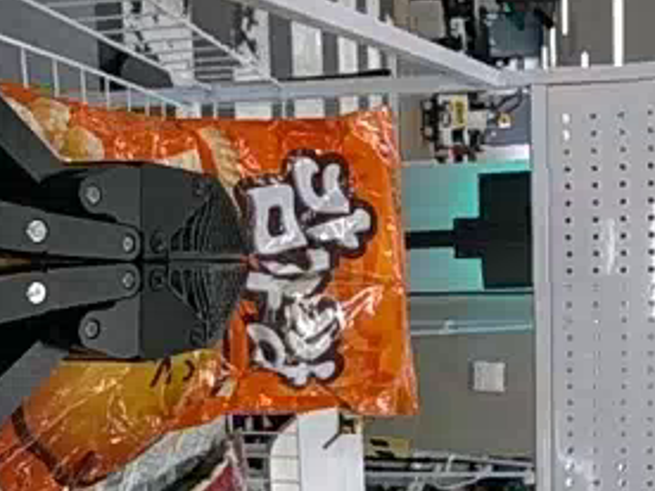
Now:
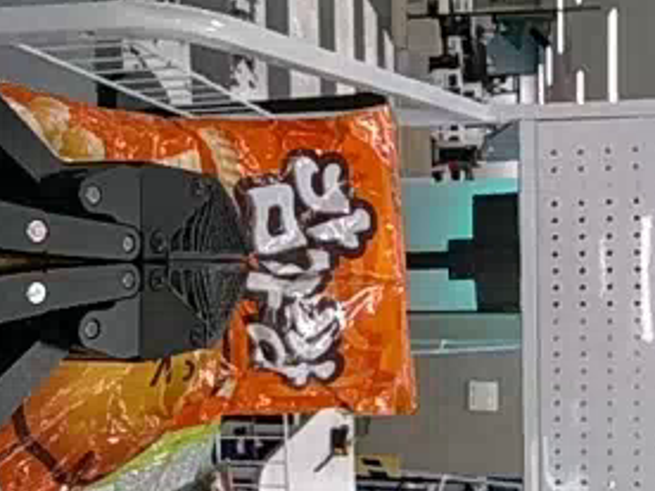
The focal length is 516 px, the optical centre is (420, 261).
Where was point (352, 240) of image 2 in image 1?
moved
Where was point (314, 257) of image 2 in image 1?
moved
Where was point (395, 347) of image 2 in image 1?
moved
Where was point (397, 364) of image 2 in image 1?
moved
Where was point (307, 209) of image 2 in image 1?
moved
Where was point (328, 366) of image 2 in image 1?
moved
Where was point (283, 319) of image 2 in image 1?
moved
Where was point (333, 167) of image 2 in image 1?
moved
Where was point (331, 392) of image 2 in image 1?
moved
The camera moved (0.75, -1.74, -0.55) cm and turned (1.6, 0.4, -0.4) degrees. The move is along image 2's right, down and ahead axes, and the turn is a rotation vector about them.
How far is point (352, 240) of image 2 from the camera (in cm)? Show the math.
In image 1: it moved, so can't triangulate
Depth by eye: about 29.3 cm
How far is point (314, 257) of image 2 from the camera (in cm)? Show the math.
In image 1: it moved, so can't triangulate
Depth by eye: about 28.8 cm
